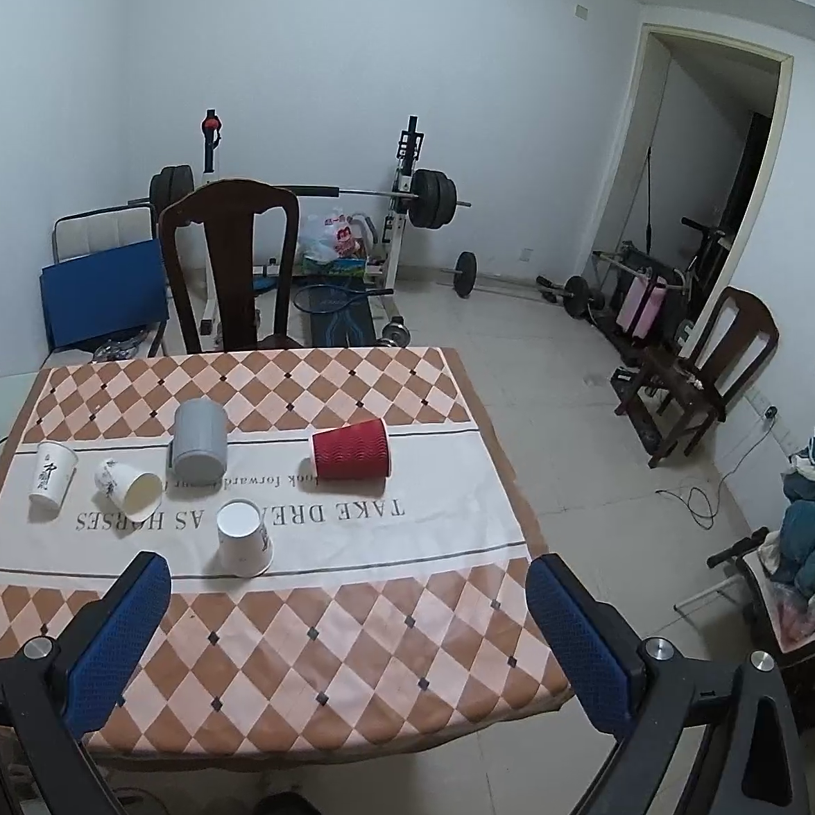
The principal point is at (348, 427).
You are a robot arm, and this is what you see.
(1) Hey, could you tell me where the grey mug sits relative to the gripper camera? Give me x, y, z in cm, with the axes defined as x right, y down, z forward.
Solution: (-21.1, 1.1, 58.3)
